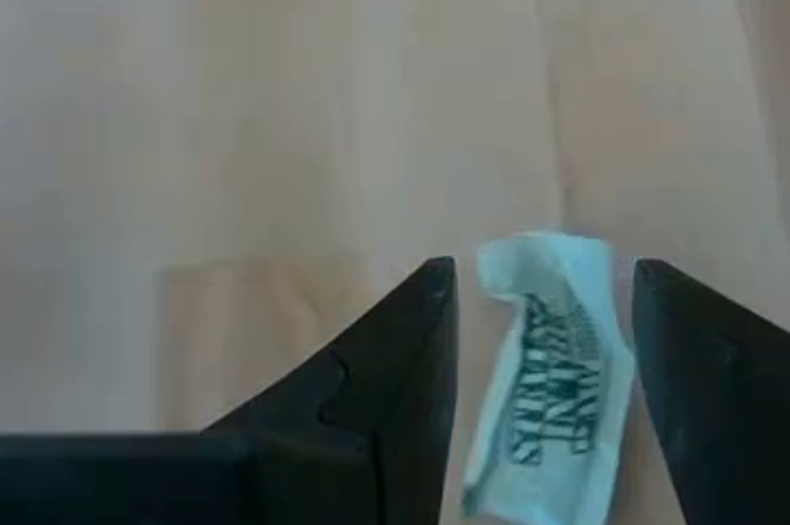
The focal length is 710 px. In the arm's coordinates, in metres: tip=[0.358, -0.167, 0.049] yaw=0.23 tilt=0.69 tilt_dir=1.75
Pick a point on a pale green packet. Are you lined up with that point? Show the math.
Pale green packet: pixel (548, 439)
Spot straight below the gripper: (530, 315)
Error right in the picture ≈ 0.003 m
Error up in the picture ≈ -0.022 m
Picture right, in the arm's axes = (cos(yaw), sin(yaw)) = (cos(0.23), sin(0.23)) = (0.974, 0.228)
Picture up, in the arm's axes = (-sin(yaw), cos(yaw)) = (-0.228, 0.974)
Move = error right · picture right + error up · picture up = 0.003 · (0.974, 0.228) + (-0.022) · (-0.228, 0.974) = (0.008, -0.021) m
New position = tip + move = (0.358, -0.167) + (0.008, -0.021) = (0.366, -0.188) m
Length of the move = √(0.008² + (-0.021)²) = 0.022 m
Lined up (within 0.02 m)? 0.022 ≥ 0.02, so no
